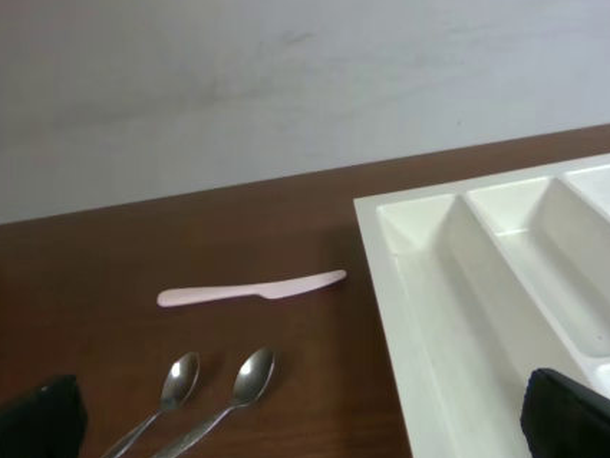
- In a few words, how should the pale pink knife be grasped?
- Gently, by its handle.
- Point (214, 414) closer than 0.5 metres to the lens?
- Yep
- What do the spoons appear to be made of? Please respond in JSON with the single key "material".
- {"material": "metal"}
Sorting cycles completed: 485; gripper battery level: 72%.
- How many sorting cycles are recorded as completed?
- A total of 485 sorting cycles are recorded as completed.
- For my depth test, please say which of point (198, 40) and the container at (449, 330) is the farther object.
- Point (198, 40)
- depth of point (457, 43) relative to the plastic knife at (253, 289), how much more
- 0.129 metres
- Give the depth of point (481, 340) relative to the camera.
- 0.321 metres
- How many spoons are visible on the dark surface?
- There are two spoons visible.
